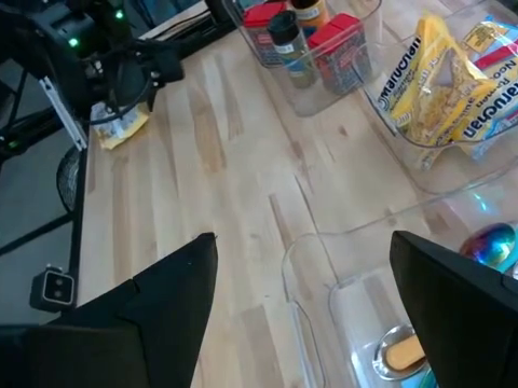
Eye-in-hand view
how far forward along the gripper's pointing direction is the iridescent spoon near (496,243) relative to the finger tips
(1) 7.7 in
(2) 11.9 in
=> (1)
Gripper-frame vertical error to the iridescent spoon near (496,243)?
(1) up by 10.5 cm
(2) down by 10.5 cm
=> (2)
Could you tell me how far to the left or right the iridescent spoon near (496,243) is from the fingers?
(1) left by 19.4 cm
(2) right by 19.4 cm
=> (2)
